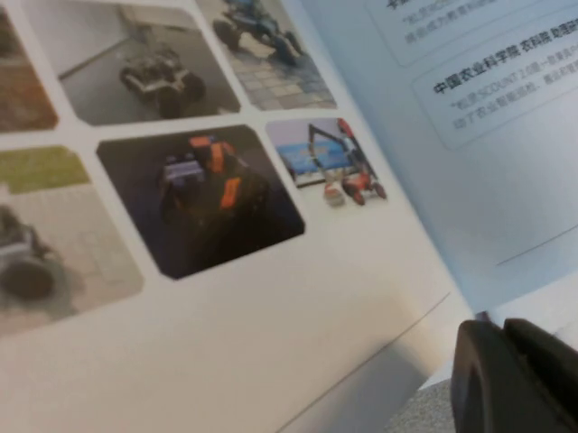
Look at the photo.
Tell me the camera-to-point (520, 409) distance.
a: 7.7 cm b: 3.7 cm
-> a
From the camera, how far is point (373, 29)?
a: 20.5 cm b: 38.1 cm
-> a
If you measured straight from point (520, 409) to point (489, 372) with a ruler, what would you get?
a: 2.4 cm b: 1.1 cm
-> b
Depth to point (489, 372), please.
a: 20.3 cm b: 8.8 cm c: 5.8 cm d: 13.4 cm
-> b
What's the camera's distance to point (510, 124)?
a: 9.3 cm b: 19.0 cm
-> b
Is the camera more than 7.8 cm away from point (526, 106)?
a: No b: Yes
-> b
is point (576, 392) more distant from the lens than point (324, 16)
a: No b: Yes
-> a
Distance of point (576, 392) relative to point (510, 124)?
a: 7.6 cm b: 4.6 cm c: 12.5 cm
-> c
